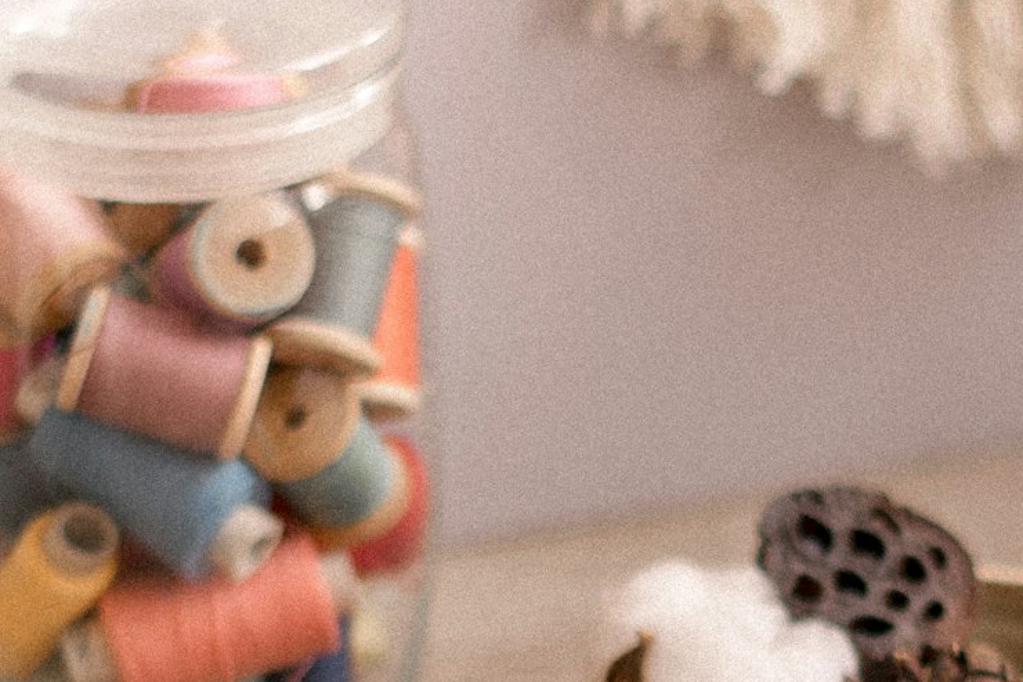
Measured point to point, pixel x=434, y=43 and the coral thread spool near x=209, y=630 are 21.7 cm apart.
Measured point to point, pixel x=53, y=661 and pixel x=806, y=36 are 27.7 cm apart.
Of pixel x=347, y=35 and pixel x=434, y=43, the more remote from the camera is pixel x=434, y=43.
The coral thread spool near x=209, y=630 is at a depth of 78.0 cm.
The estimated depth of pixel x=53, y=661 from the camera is 79.9 cm.
